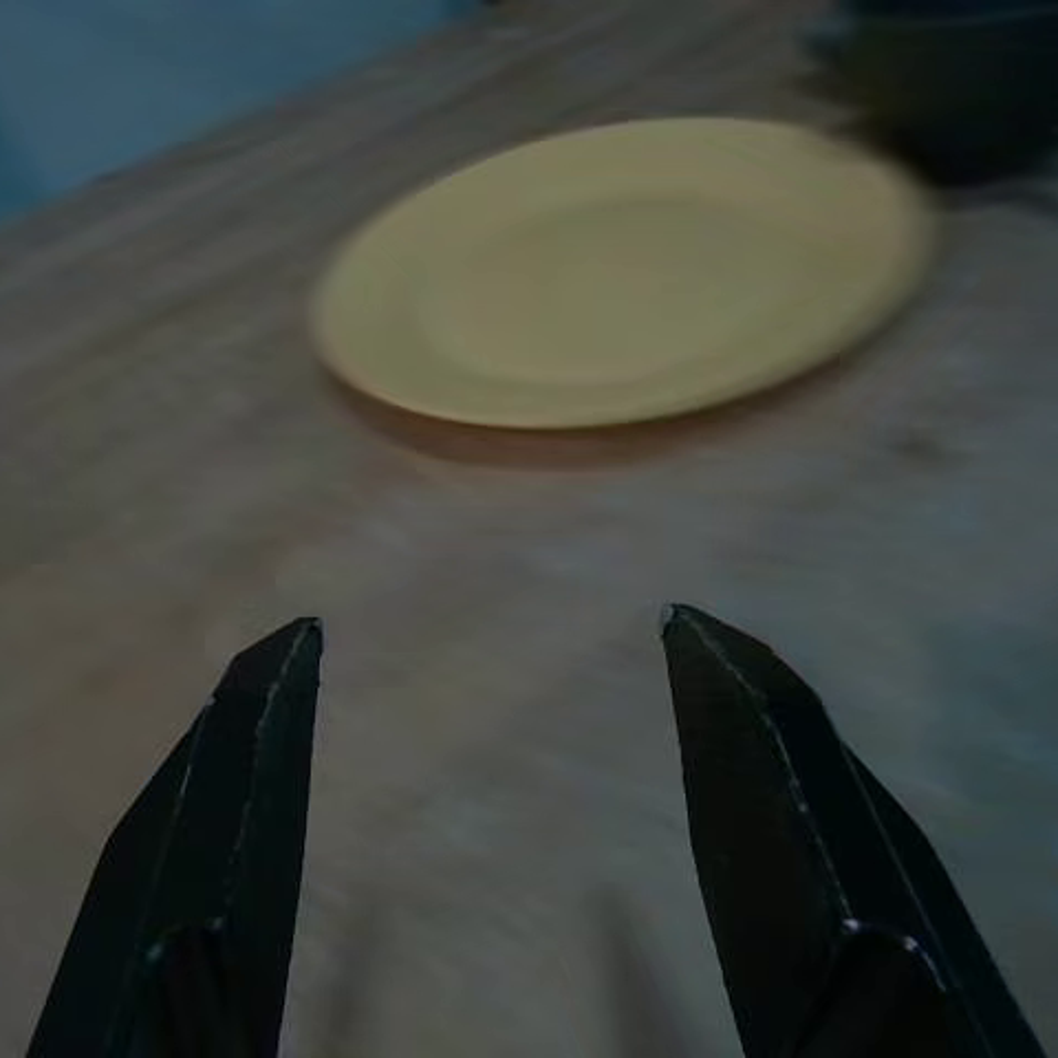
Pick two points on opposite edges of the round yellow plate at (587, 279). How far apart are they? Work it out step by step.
Physical span ≈ 21.4 cm
Endpoints: (317, 334), (927, 212)
Span in the image = √((927 − 317)² + (334 − 212)²) = 622 px
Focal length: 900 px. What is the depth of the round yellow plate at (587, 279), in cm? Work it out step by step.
Distance from the camera = focal length × physical span ÷ span in the image = 900 × 21.4 ÷ 622 = 31.0 cm
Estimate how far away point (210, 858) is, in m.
0.07
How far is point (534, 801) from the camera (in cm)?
18.2
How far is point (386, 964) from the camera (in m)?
0.17
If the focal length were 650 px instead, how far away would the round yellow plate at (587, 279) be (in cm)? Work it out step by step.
Distance from the camera = focal length × physical span ÷ span in the image = 650 × 21.4 ÷ 622 = 22.4 cm
